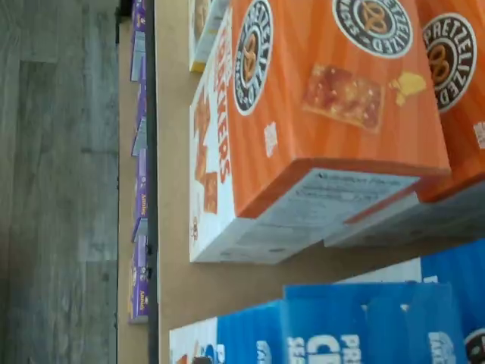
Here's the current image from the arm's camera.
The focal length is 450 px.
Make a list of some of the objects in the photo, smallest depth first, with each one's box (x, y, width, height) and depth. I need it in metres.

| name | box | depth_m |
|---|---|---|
| blue cracker box | [170, 284, 296, 80] | 0.154 |
| orange cracker box | [189, 0, 260, 263] | 0.176 |
| blue cracker box | [346, 240, 139, 124] | 0.233 |
| orange cracker box | [326, 0, 159, 246] | 0.256 |
| white yellow box | [189, 0, 40, 72] | 0.353 |
| purple box | [129, 236, 20, 88] | 0.778 |
| purple box | [133, 149, 15, 93] | 0.885 |
| purple box | [130, 0, 16, 81] | 0.947 |
| purple box | [132, 57, 15, 99] | 0.981 |

